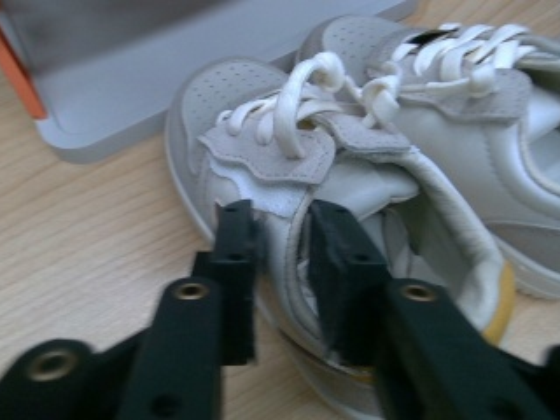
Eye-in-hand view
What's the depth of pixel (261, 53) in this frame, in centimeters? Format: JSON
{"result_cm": 21.4}
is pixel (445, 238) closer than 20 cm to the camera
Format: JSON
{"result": true}
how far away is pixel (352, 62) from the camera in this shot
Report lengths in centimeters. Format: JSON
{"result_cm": 16.7}
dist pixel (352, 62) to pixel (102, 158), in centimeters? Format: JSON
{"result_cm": 12.8}
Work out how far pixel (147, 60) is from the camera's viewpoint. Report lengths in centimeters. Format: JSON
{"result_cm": 21.0}
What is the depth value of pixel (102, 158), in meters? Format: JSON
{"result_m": 0.185}
